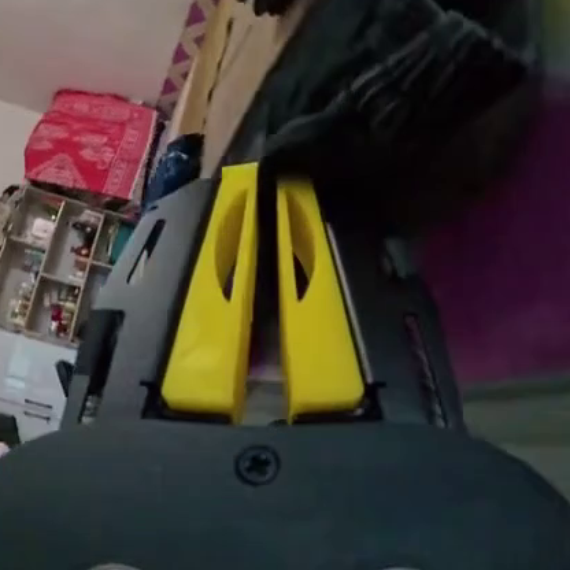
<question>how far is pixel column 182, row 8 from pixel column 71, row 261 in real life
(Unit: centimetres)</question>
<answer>~243.1 cm</answer>
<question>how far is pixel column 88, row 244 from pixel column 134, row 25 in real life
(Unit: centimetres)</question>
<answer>~202.0 cm</answer>
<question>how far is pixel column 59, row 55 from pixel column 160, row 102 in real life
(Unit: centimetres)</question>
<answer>~108.2 cm</answer>
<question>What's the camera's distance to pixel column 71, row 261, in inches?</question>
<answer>The depth is 128.6 in.</answer>
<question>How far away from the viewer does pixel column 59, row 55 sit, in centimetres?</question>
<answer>Pixel column 59, row 55 sits about 263.2 cm away.</answer>
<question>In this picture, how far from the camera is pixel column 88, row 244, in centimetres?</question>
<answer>It's 332.5 cm away.</answer>
